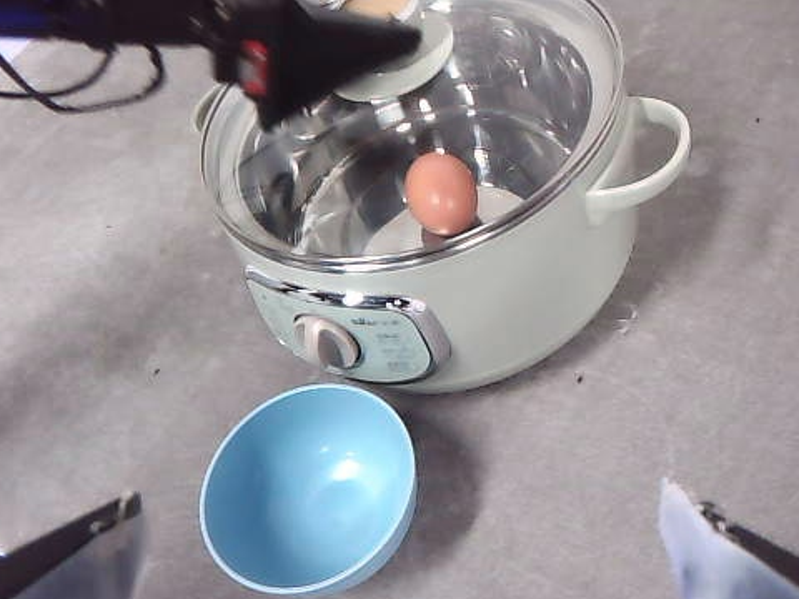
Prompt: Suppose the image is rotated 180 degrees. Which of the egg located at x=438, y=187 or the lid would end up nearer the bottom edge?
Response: The lid.

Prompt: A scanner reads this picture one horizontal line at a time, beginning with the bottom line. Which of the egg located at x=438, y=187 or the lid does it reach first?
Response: The egg.

